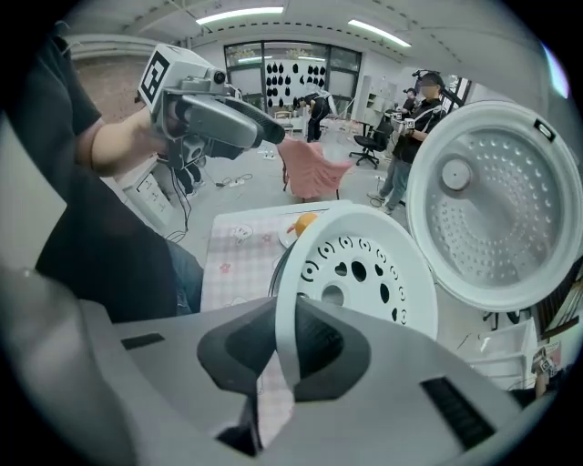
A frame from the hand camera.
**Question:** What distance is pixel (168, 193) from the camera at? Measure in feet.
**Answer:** 6.5 ft

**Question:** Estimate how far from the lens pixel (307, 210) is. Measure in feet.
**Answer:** 1.8 ft

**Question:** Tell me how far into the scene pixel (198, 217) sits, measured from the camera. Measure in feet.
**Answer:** 5.5 ft

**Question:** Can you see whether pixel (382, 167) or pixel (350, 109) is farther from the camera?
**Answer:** Pixel (350, 109)

